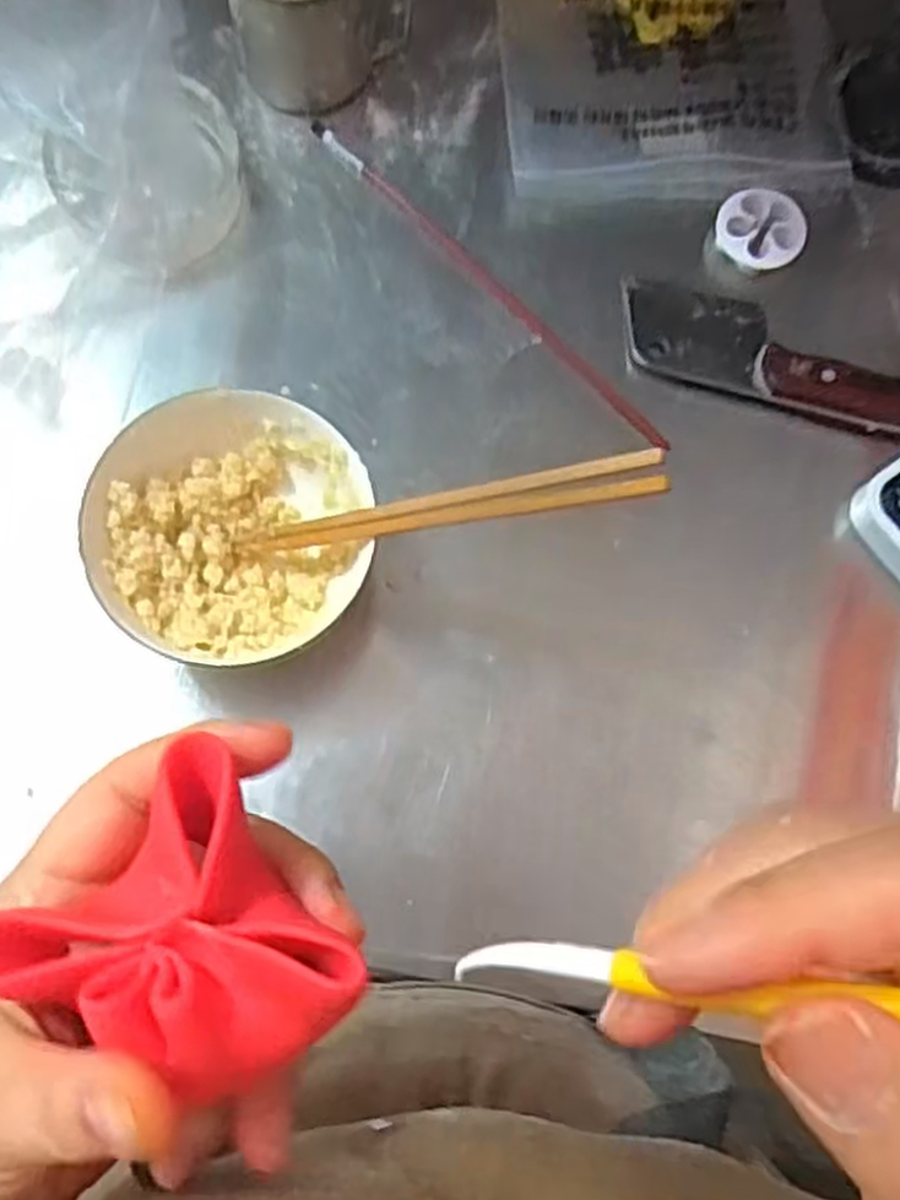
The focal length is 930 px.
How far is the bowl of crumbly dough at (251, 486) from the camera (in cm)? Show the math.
Opposite edges: (78, 547), (375, 547)
Actual span ~ 14.9 cm
Apparent span = 375 - 78 = 297 px
Distance from the camera = focal length * actual span / apparent span = 930 * 14.9 / 297 = 46.7 cm
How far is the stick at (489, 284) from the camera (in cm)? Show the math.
Opposite edges: (311, 122), (668, 449)
Actual span ~ 27.4 cm
Apparent span = sqrt((668 - 311)**2 + (449 - 122)**2) = 484 px
Distance from the camera = focal length * actual span / apparent span = 930 * 27.4 / 484 = 52.6 cm
